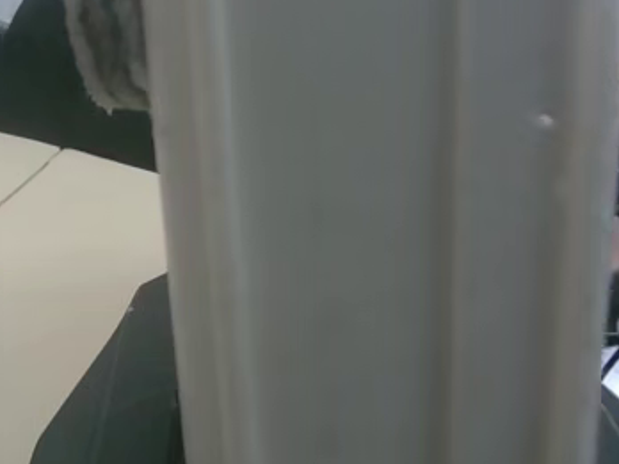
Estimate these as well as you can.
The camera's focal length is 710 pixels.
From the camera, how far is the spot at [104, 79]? Close to 6.2 centimeters.
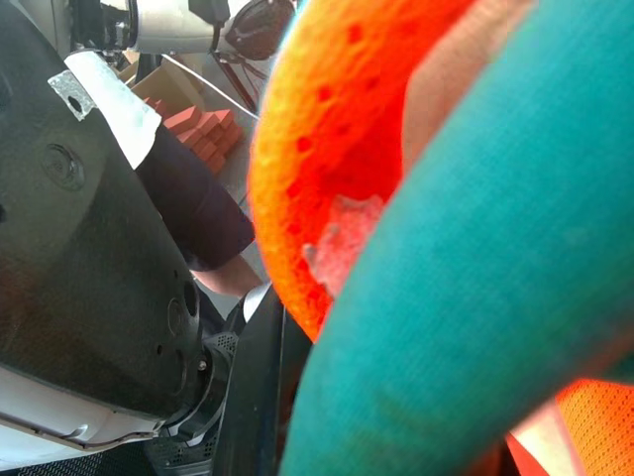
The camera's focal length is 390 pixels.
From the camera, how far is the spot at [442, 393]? Close to 4.9 centimeters.
